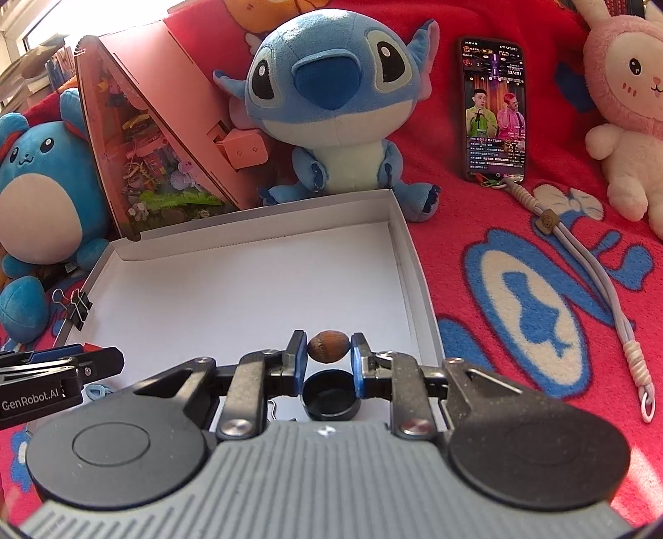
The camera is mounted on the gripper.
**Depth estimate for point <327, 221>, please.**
around 26.9 cm

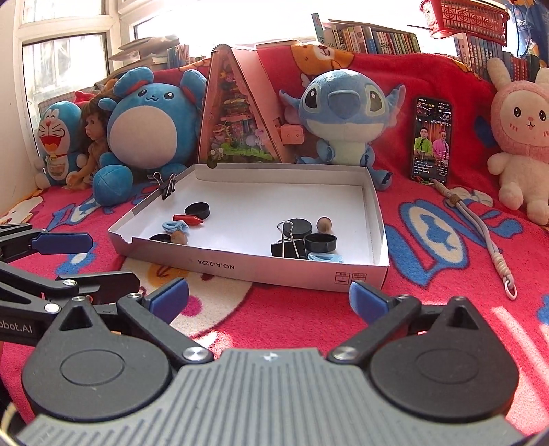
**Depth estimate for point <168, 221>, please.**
around 33.7 cm

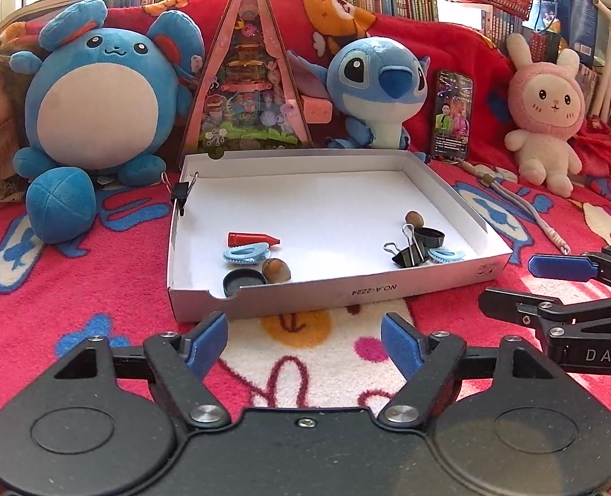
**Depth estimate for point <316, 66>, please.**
around 41.9 cm

